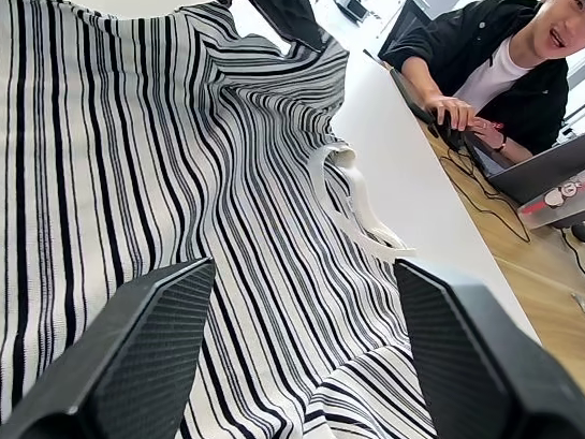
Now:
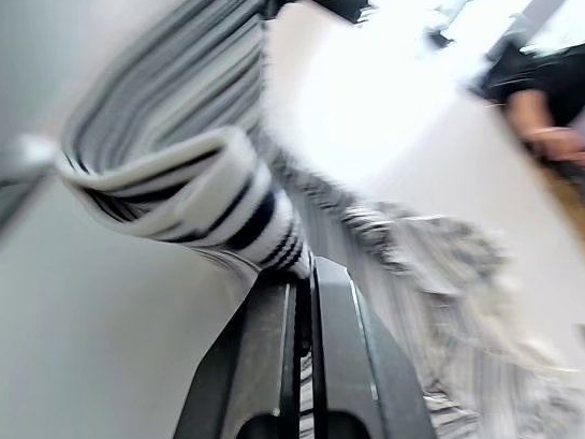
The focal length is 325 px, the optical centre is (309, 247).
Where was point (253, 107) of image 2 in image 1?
moved
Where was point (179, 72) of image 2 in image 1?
moved
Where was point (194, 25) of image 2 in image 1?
moved
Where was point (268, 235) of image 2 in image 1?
moved
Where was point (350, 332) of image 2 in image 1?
moved
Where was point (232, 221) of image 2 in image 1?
moved
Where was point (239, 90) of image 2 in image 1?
moved
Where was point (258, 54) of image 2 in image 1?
moved
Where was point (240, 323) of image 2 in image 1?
on the gripper
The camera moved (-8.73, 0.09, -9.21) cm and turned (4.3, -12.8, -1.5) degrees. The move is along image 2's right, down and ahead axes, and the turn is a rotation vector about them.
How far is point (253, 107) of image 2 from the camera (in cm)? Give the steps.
In image 1: it moved, so can't triangulate
Estimated depth ~ 9.3 cm
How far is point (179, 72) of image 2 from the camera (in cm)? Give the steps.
In image 1: it moved, so can't triangulate
Estimated depth ~ 8.1 cm
